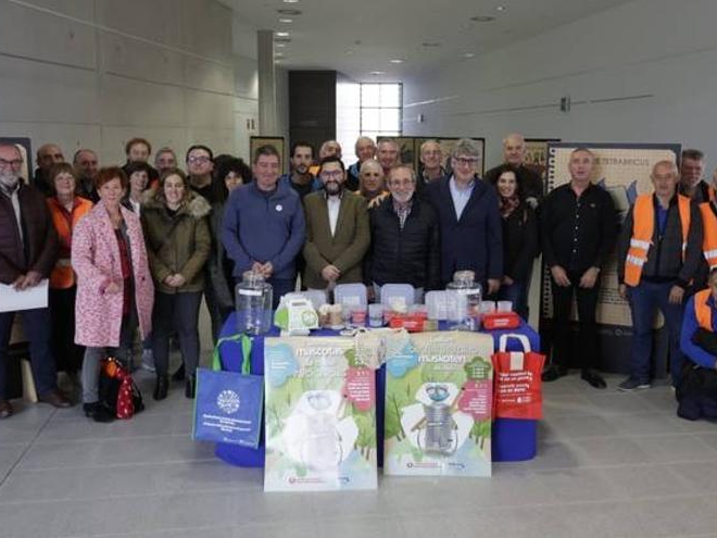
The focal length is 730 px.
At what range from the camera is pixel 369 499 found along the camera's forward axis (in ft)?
10.5

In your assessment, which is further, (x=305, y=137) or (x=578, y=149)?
(x=305, y=137)

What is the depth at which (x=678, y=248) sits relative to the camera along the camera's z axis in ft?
14.6

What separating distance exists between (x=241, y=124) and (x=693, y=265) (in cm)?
1269

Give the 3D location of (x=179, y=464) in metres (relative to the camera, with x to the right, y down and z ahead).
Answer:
(-0.87, 0.95, 3.60)

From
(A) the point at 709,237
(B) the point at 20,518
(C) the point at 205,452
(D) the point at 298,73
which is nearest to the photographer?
(B) the point at 20,518

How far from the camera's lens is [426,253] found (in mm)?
4367

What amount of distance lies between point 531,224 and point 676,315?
1092mm

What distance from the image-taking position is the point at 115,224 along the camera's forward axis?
165 inches

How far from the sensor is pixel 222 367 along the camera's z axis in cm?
347

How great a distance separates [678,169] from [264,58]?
12392 mm

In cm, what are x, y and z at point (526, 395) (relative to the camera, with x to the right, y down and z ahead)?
(80, 60, 343)

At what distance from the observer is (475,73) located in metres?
19.5

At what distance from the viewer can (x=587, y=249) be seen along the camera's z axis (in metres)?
4.74

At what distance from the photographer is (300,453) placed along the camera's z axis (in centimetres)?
327

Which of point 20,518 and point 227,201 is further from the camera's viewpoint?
point 227,201

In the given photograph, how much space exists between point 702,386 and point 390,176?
7.14 ft

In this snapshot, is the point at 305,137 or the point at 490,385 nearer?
the point at 490,385

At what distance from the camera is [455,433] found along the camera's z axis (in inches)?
132

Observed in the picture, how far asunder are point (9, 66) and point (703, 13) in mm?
7844

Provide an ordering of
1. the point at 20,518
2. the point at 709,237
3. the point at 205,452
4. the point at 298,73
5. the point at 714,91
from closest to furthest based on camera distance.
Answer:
the point at 20,518 → the point at 205,452 → the point at 709,237 → the point at 714,91 → the point at 298,73

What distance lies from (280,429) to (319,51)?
16.9m

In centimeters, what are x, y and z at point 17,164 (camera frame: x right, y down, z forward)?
(-190, -58, 417)
